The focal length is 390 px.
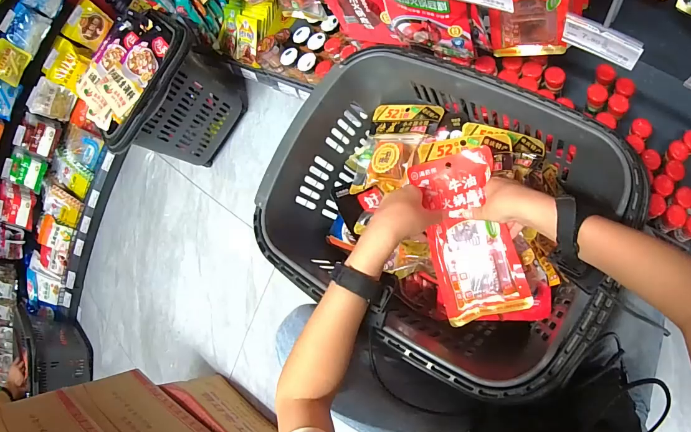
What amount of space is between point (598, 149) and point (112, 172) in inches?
76.12

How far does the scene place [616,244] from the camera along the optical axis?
0.29m

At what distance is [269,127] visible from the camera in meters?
1.24

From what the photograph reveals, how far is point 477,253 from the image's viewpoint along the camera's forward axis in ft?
1.68

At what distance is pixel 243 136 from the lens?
129.1 centimetres

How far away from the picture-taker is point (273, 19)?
41.72 inches

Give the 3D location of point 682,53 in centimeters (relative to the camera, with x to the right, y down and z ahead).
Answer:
(68.3, -37.4, 52.6)

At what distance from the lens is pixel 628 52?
0.886 feet

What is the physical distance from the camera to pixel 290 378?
0.38 metres

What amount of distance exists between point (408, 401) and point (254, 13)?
44.41 inches

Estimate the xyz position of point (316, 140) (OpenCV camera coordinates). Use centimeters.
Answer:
(-5.3, -12.6, 64.4)

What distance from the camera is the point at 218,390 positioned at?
1019 mm

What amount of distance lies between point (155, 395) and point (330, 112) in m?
0.81

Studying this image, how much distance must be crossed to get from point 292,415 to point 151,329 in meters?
1.29

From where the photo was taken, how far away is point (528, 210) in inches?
15.05

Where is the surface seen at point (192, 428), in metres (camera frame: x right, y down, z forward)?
(-0.410, 0.492, 0.783)
